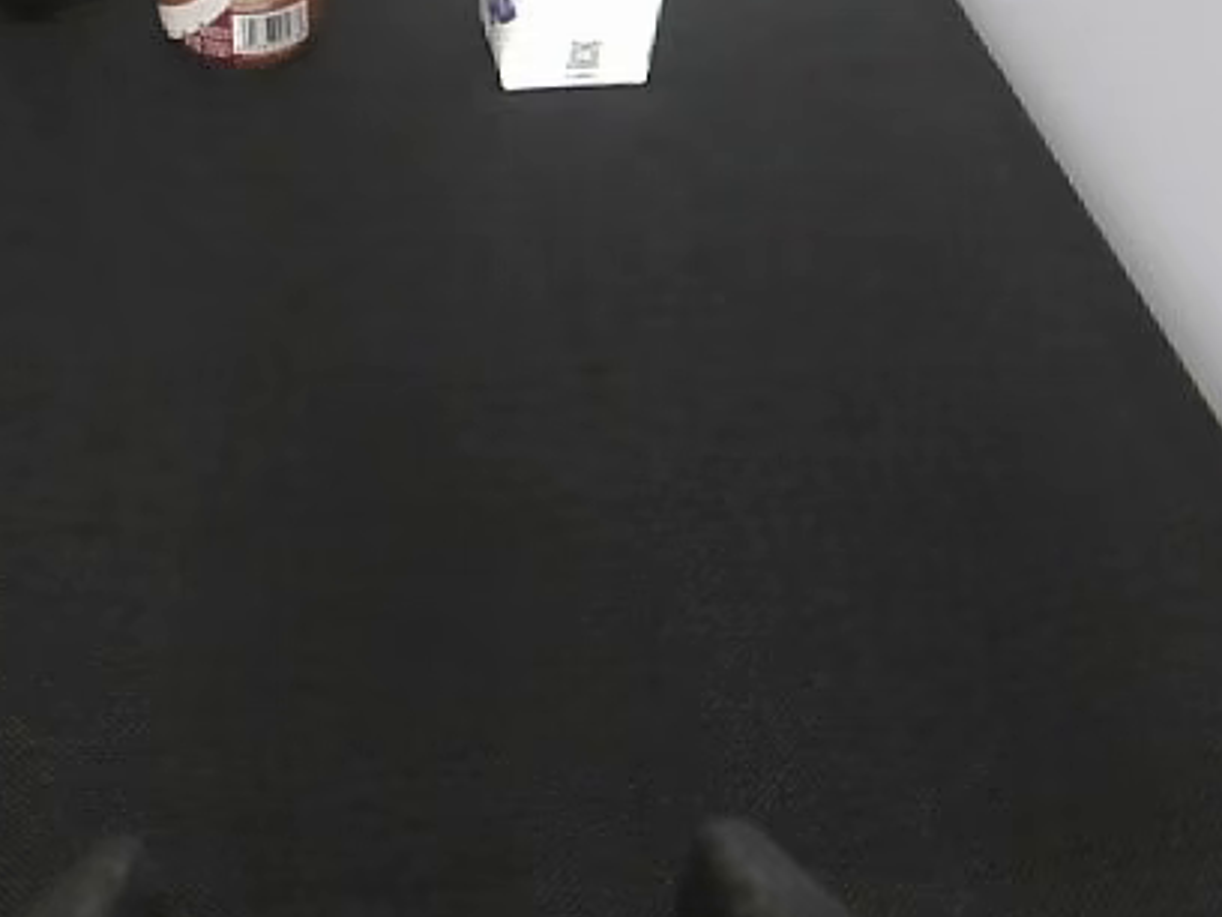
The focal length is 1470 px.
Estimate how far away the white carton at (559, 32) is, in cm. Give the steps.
Actual span: about 5.5 cm
Opposite edges: (486, 32), (657, 32)
Span in the image = 657 - 486 = 171 px
Depth = focal length * actual span / span in the image = 1470 * 5.5 / 171 = 47.3 cm
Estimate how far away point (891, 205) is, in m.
0.455
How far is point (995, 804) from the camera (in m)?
0.326
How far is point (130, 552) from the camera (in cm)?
35.3
